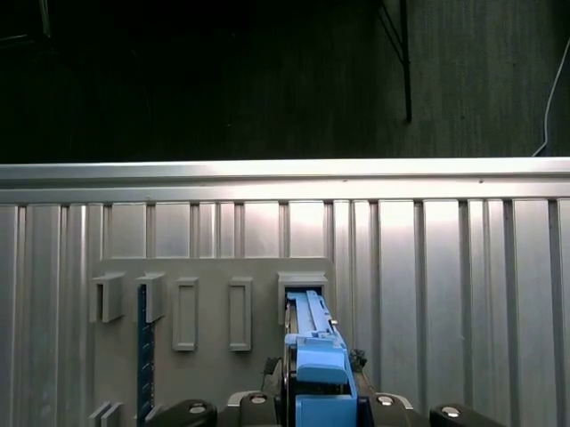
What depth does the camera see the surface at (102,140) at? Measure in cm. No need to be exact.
114 centimetres
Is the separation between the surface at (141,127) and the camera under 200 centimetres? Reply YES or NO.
YES
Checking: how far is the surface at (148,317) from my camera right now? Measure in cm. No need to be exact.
28 centimetres
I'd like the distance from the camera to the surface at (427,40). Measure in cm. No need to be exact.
112 centimetres
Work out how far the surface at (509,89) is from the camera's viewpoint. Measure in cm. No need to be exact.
111 centimetres
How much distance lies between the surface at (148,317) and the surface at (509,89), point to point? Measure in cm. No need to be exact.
127 centimetres
